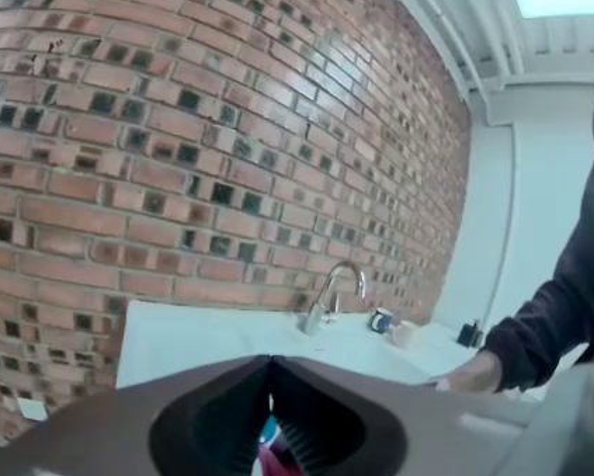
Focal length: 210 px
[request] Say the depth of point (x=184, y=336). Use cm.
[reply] It's roughly 38.9 cm from the lens.
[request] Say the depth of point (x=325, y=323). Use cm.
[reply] It's roughly 71.6 cm from the lens.
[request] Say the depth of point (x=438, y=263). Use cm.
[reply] It's roughly 134.0 cm from the lens.
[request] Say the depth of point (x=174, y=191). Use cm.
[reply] It's roughly 40.9 cm from the lens.
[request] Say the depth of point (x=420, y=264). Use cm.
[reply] It's roughly 115.5 cm from the lens.
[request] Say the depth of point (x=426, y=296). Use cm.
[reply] It's roughly 131.9 cm from the lens.
